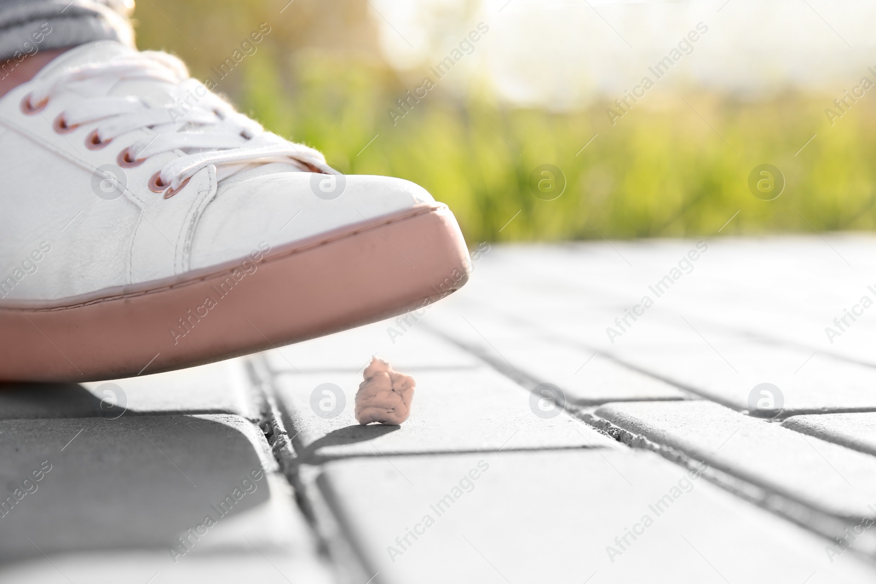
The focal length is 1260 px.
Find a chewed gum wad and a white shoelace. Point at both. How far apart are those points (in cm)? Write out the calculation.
Chewed gum wad: pixel (384, 395), depth ≈ 44.1 cm
White shoelace: pixel (171, 122), depth ≈ 48.6 cm
Offset across the image ≈ 13.2 cm
Depth offset = 48.6 − 44.1 = 4.5 cm
Distance = √(offset across the image² + depth offset²) = √(13.2² + 4.5²) = 13.9 cm
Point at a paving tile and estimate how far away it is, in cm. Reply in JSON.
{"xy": [430, 420], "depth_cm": 45.2}
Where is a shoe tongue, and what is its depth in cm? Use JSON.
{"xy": [153, 98], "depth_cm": 49.8}
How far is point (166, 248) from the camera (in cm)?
44.1
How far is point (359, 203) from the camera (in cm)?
43.4
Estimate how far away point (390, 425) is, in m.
0.443
